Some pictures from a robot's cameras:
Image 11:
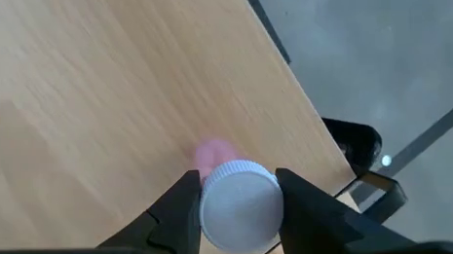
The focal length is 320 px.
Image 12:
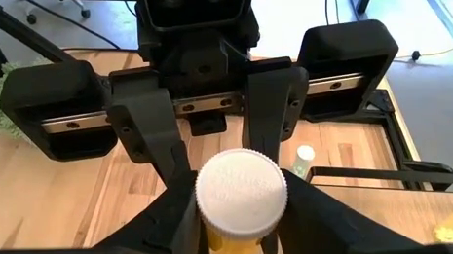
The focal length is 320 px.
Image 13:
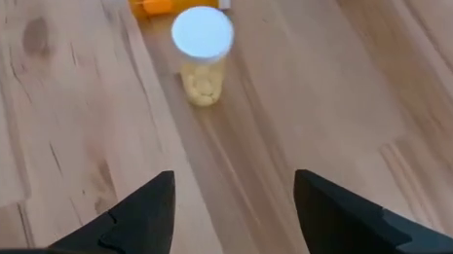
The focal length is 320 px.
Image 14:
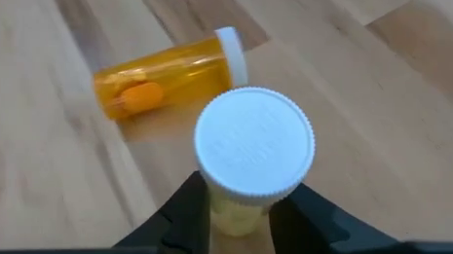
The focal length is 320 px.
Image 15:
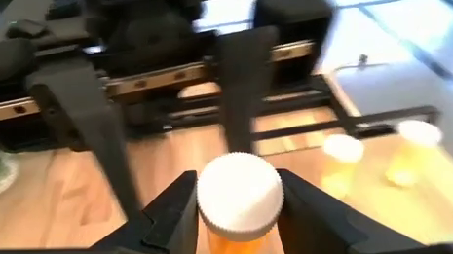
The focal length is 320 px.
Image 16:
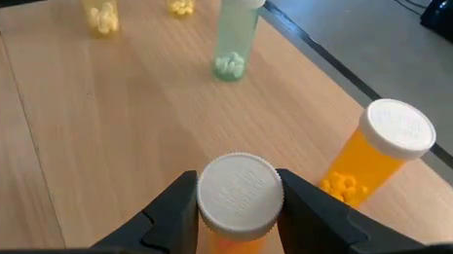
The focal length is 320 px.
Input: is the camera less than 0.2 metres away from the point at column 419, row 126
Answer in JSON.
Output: {"answer": true}
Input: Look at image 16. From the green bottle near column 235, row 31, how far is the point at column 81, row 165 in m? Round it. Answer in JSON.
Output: {"answer_m": 0.12}
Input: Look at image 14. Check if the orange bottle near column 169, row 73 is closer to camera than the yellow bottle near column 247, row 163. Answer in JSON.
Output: {"answer": false}
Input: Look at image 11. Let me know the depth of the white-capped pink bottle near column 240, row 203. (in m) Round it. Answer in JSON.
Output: {"answer_m": 0.09}
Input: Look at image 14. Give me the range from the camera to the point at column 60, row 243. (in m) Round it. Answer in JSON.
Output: {"answer_m": 0.12}
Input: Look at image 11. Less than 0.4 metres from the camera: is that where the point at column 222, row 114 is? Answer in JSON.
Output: {"answer": true}
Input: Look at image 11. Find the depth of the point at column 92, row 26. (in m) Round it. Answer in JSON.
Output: {"answer_m": 0.14}
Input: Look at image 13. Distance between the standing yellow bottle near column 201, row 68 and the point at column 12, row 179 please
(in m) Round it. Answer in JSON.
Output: {"answer_m": 0.12}
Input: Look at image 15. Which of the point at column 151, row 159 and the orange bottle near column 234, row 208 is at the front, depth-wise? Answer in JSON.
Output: {"answer": "orange bottle near column 234, row 208"}
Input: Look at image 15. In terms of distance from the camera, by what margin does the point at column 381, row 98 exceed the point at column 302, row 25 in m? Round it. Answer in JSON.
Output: {"answer_m": 1.78}
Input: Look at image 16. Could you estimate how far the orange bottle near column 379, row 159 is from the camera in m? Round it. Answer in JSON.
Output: {"answer_m": 0.13}
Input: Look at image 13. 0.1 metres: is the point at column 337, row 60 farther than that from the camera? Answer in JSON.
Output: {"answer": true}
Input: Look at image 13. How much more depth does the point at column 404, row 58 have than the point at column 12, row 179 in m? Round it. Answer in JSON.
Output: {"answer_m": 0.04}
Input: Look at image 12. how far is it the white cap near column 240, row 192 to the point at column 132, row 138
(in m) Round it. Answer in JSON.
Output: {"answer_m": 0.08}
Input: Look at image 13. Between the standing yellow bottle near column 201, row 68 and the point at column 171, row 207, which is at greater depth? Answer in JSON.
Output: {"answer": "standing yellow bottle near column 201, row 68"}
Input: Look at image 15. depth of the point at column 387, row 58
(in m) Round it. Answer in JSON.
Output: {"answer_m": 2.27}
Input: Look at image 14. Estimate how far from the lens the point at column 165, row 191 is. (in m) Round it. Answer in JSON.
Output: {"answer_m": 0.13}
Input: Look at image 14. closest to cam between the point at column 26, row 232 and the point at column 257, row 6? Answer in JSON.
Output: {"answer": "point at column 26, row 232"}
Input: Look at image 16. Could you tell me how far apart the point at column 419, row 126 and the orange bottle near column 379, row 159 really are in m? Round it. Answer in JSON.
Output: {"answer_m": 0.02}
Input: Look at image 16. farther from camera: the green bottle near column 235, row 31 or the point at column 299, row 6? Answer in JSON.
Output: {"answer": "point at column 299, row 6"}
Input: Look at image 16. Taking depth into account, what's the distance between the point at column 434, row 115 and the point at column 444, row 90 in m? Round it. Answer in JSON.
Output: {"answer_m": 0.25}
